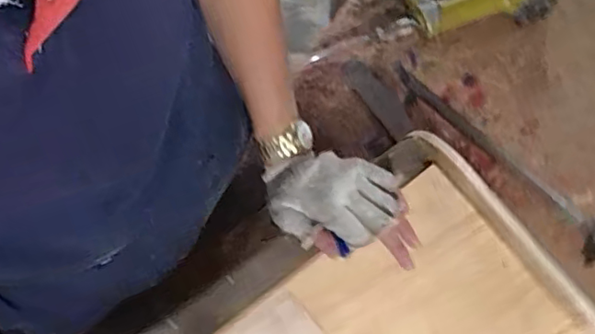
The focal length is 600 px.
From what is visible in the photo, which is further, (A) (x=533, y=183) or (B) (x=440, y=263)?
(A) (x=533, y=183)

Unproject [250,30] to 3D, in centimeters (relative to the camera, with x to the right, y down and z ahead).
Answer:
(-4.2, -11.9, 53.6)

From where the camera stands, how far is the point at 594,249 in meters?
0.652

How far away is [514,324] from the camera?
22.11 inches

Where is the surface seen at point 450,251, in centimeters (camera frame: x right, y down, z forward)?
(15.1, 8.4, 58.4)

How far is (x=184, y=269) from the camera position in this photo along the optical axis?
629 millimetres

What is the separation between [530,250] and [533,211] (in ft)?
0.425

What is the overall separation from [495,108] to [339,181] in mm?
272

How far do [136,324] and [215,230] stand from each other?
0.129 metres

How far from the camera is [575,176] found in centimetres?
69.6

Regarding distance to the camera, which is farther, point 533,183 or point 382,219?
point 533,183

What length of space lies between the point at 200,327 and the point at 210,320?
0.011 m

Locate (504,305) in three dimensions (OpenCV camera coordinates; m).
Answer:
(0.200, 0.135, 0.569)

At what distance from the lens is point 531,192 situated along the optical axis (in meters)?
0.687

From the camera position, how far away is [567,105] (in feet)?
2.405

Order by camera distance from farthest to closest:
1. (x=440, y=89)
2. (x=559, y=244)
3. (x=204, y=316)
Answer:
(x=440, y=89) → (x=559, y=244) → (x=204, y=316)

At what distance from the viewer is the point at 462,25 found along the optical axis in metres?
0.760

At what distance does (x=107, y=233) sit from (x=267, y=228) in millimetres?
242

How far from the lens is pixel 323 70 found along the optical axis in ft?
2.450

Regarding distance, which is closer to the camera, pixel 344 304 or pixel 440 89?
pixel 344 304

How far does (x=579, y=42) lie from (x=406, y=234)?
1.292 ft

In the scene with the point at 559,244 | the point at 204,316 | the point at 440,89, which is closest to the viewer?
the point at 204,316

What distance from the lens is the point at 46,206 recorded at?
1.130ft
